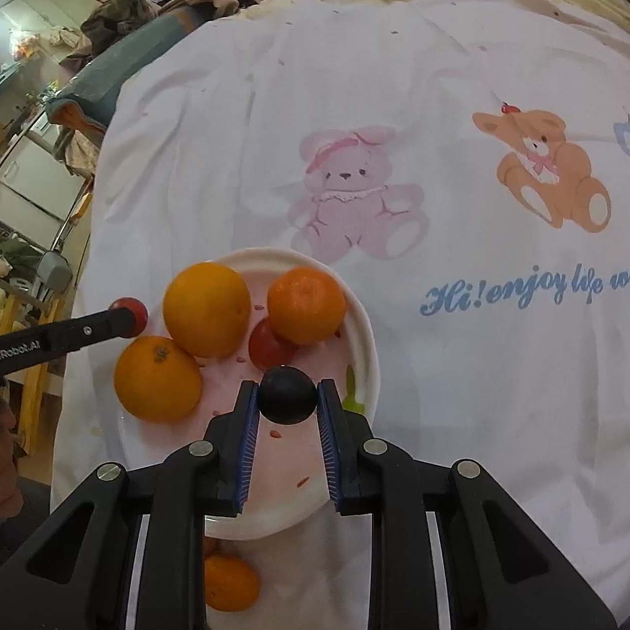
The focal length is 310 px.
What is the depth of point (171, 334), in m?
0.20
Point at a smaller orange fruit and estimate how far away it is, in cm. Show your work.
Pixel: (306, 306)
Edge pixels: (267, 305), (346, 305)
Apparent size = 346 - 267 = 79 px
Real size ≈ 4.4 cm
Distance = focal length × real size / apparent size = 310 × 4.4 / 79 = 17.3 cm
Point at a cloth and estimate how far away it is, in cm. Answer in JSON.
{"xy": [530, 304], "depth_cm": 13.3}
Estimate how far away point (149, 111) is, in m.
0.37
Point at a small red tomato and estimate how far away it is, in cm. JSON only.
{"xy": [268, 350], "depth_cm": 18.7}
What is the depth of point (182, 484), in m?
0.06
